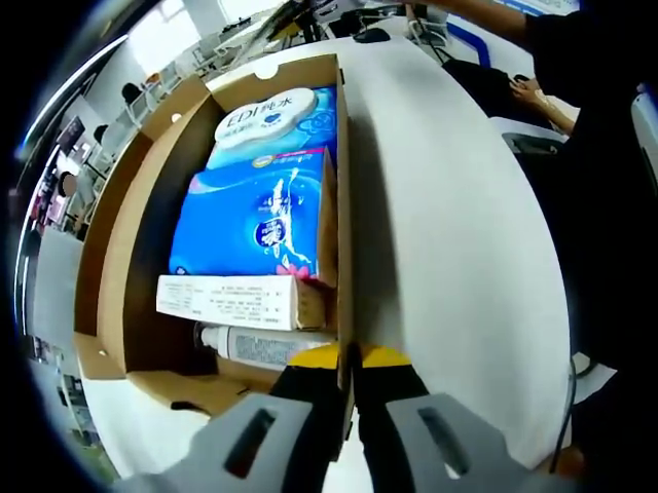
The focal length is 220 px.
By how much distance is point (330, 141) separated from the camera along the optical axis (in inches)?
6.19

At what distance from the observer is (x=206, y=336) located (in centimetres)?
14.0

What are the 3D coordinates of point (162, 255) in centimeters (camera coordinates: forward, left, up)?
(13.5, 15.0, -0.4)

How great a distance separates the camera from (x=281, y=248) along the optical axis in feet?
0.39

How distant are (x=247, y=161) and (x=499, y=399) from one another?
28.9 centimetres

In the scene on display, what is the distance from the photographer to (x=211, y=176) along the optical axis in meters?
0.15

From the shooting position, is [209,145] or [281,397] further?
[209,145]

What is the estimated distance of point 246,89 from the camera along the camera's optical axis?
0.579 ft

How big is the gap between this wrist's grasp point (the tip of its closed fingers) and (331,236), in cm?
6.0

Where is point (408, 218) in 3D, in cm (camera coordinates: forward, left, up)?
(18.1, -5.7, 2.8)

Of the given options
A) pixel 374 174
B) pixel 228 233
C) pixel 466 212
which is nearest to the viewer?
pixel 228 233

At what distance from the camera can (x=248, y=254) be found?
0.12 m

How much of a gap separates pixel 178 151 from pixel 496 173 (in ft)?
1.08

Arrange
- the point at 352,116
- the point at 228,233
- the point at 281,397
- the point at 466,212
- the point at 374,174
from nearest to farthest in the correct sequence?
1. the point at 281,397
2. the point at 228,233
3. the point at 466,212
4. the point at 374,174
5. the point at 352,116

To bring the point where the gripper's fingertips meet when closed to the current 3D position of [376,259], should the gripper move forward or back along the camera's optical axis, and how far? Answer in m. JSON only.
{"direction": "forward", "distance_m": 0.048}

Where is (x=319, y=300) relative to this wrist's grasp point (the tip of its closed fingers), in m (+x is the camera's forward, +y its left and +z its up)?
(0.013, 0.013, 0.018)

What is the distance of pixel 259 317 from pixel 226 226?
67mm

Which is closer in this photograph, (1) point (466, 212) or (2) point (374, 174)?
(1) point (466, 212)

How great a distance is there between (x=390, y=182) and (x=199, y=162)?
7.80 inches

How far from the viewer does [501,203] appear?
0.17 metres

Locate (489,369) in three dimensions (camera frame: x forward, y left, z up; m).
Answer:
(0.127, -0.120, -0.097)

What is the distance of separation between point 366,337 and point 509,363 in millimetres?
131

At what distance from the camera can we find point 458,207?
0.583 ft

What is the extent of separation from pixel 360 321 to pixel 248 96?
0.26 m

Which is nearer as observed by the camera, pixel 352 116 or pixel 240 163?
pixel 240 163

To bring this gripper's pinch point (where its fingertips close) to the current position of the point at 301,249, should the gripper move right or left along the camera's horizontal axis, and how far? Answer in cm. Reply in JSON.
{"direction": "left", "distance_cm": 2.0}

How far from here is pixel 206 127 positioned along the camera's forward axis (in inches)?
7.15
